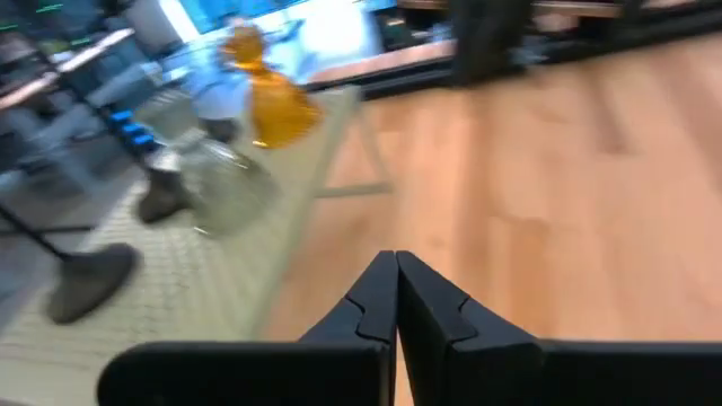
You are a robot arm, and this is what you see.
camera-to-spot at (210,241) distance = 0.27 metres.
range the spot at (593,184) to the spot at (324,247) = 0.29 metres.
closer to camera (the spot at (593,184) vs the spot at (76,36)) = The spot at (593,184).
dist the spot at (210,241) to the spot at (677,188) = 0.40 metres.
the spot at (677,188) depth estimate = 0.33 metres.
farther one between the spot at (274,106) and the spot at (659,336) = The spot at (274,106).
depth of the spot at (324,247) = 0.43 metres.
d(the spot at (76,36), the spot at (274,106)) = 3.80 metres.
